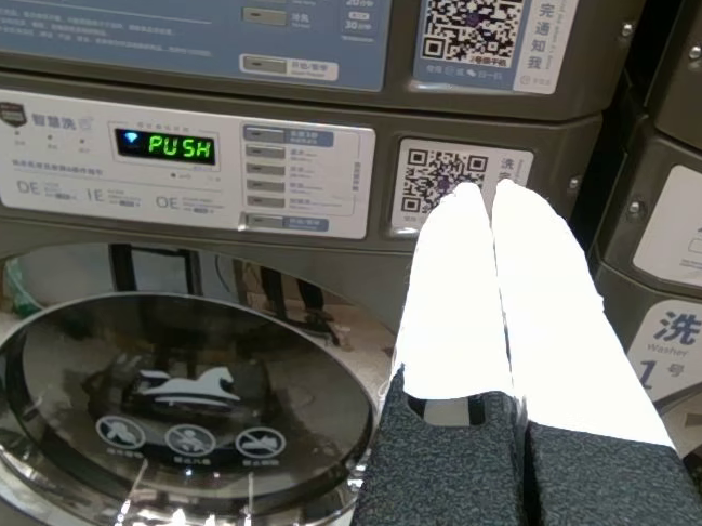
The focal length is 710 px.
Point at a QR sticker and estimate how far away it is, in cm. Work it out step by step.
Pixel: (474, 13)
Edge pixels: (426, 12), (521, 24)
Size in pixels = √((521 − 426)² + (24 − 12)²) = 96 px
Real size ≈ 6.3 cm
Depth = focal length × real size / size in pixels = 710 × 6.3 / 96 = 46.6 cm
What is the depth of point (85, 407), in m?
0.731
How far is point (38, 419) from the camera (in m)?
0.741
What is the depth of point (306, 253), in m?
0.581
